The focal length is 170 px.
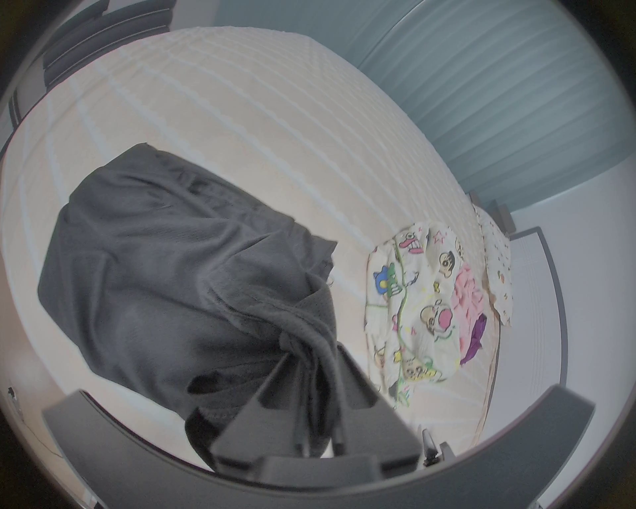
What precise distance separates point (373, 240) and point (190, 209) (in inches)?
9.77

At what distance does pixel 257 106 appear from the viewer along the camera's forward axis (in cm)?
22.7

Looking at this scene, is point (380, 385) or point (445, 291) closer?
point (380, 385)

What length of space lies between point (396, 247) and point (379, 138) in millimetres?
343

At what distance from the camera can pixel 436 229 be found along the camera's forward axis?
262mm

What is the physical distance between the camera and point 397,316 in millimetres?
210

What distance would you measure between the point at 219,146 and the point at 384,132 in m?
0.485

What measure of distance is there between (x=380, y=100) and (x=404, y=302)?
846mm

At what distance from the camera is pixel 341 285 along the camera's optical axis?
0.715ft

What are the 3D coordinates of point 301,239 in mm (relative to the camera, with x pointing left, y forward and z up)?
(16, 182, 16)

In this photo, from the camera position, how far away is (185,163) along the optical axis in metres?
0.140

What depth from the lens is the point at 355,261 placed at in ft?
0.788

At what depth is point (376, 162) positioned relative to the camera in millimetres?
349

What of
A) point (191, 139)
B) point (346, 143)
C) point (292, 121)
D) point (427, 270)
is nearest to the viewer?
point (191, 139)

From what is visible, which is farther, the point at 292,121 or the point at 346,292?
the point at 292,121

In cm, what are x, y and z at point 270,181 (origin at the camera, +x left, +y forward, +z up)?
(5.8, 20.5, 9.3)

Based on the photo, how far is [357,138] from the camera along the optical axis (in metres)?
0.341

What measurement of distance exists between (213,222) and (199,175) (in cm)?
6.0

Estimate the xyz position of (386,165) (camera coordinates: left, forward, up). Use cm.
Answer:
(-16.9, 37.0, 21.4)

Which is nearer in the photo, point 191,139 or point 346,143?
point 191,139

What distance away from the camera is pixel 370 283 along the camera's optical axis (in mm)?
233

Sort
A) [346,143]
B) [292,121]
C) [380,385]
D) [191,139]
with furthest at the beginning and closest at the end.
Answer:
[346,143] > [292,121] > [380,385] > [191,139]

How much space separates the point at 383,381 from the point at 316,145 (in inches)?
14.81
